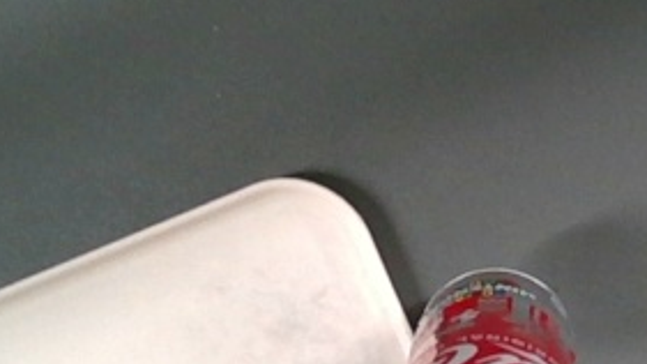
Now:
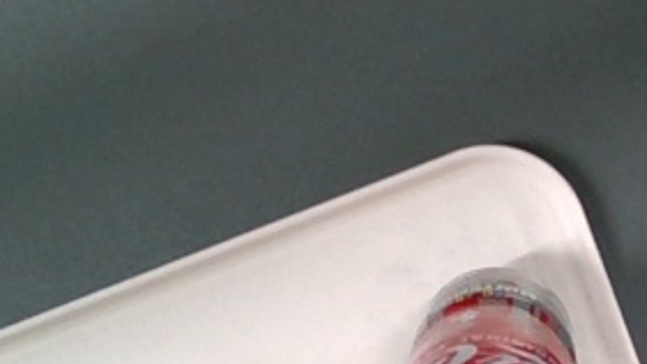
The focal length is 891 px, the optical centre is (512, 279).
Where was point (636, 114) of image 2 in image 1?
[419, 145]
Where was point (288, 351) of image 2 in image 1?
out of view
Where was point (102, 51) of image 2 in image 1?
out of view
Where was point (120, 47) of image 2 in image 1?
out of view
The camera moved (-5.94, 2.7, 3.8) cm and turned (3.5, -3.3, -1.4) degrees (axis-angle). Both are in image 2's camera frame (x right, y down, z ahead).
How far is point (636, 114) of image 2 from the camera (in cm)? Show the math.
Match in image 1: (419, 145)
Lens distortion: small
With the camera's turn undone = (419, 145) rotated by (-3.5, 3.3, 1.4) degrees = (474, 199)
Disparity in x = 474 - 636 = -162 px
Pixels from centre = 474 - 512 = -38 px
Depth = (focal length * move right - pixels from centre * move ahead) / disparity = (891 * (-5.94) - (-38) * 3.8) / (-162) = (-5292.54 - (-144.4)) / (-162) = -5148.14 / (-162) = 31.8 cm
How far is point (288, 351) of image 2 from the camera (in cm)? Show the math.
Match in image 1: out of view, so can't triangulate
Depth: about 33.1 cm
